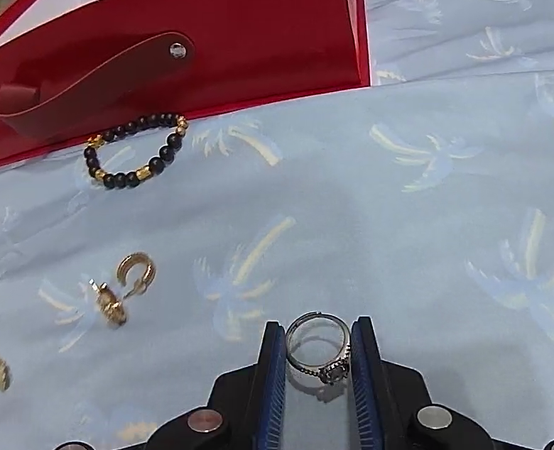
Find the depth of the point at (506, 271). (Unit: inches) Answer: Somewhere near 5.4 in.
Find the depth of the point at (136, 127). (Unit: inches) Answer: Somewhere near 10.2 in.
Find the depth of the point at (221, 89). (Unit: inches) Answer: Somewhere near 9.7 in.
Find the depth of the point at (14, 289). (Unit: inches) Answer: Somewhere near 8.0 in.
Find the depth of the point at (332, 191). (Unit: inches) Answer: Somewhere near 7.3 in.
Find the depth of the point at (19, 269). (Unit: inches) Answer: Somewhere near 8.4 in.
